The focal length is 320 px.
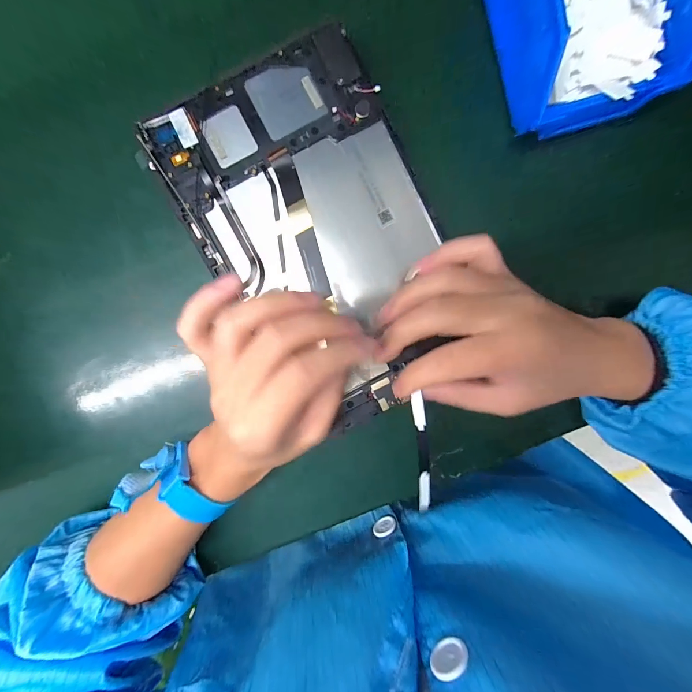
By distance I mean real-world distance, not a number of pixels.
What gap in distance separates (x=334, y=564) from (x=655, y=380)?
9.62 inches

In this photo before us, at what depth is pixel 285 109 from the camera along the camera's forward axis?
0.680 feet

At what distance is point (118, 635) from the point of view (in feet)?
0.616

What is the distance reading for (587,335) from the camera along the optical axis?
18.7cm

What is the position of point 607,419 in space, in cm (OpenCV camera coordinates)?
(17.6, 4.9, 21.7)

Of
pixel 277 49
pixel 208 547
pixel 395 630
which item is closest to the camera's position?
pixel 395 630

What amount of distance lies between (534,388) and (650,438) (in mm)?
104

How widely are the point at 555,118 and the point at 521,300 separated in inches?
5.45

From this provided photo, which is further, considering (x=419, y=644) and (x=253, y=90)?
(x=253, y=90)

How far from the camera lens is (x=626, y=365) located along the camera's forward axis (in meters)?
0.186

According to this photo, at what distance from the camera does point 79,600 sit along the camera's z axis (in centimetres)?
19.4

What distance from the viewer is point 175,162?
0.206 m

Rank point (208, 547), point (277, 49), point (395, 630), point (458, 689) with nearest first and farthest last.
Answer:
point (458, 689)
point (395, 630)
point (277, 49)
point (208, 547)

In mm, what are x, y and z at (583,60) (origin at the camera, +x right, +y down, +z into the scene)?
(150, -180, 203)

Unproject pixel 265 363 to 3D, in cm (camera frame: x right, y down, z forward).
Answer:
(-3.7, 0.8, 14.6)

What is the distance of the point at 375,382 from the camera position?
0.221 metres

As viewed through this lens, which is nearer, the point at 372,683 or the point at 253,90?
the point at 372,683

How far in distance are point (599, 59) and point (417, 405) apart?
24.7 cm

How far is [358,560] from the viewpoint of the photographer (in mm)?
237

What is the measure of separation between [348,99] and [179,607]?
0.352m

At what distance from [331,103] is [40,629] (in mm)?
357

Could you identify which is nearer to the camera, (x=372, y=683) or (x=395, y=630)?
(x=372, y=683)

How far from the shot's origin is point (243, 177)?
208 millimetres
